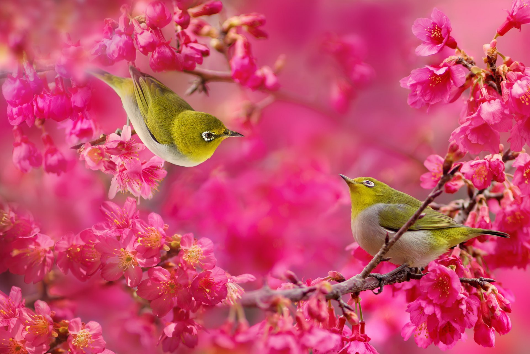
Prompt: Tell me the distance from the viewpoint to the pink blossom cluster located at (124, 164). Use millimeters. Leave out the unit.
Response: 370

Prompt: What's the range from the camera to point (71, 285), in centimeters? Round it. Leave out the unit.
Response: 47

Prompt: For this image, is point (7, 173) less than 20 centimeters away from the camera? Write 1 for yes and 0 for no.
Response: 0

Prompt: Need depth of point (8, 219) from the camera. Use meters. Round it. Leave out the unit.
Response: 0.39

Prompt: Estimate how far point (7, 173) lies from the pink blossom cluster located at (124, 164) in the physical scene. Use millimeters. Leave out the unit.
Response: 148

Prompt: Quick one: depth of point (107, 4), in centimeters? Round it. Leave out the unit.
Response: 45

